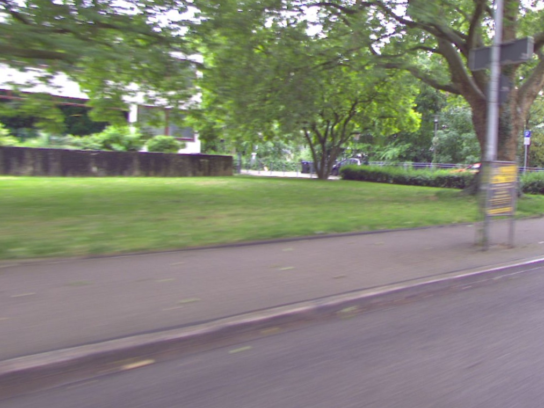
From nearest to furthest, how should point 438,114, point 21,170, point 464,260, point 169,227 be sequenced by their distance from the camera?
point 464,260
point 169,227
point 21,170
point 438,114

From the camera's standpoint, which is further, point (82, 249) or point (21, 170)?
point (21, 170)

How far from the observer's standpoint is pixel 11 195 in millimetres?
14782

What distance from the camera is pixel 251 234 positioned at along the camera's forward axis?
8971 millimetres

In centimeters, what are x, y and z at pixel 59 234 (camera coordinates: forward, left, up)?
(814, 309, -42)

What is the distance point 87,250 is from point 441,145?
1468 inches

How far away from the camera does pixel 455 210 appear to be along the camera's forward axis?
13503mm

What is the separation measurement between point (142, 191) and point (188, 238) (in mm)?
8838

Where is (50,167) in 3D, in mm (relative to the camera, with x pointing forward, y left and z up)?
(25028, 9958, 1642)

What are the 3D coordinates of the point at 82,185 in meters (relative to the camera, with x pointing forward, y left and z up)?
(18.50, 6.30, 0.62)

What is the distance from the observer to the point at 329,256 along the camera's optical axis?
7899 millimetres

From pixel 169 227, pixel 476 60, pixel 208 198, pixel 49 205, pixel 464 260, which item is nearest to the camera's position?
pixel 464 260

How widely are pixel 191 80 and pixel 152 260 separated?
11.1 meters

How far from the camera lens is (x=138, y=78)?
1952cm

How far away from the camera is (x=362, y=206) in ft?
44.8

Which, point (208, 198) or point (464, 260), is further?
point (208, 198)

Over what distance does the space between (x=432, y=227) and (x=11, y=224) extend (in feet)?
26.1

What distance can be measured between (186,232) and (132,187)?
33.2 feet

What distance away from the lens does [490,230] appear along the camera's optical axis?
11.3 meters

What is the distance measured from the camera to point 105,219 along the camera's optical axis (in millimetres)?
10043

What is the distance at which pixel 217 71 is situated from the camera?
16.1 meters

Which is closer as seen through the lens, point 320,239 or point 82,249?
point 82,249

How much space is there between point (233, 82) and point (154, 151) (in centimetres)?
1296
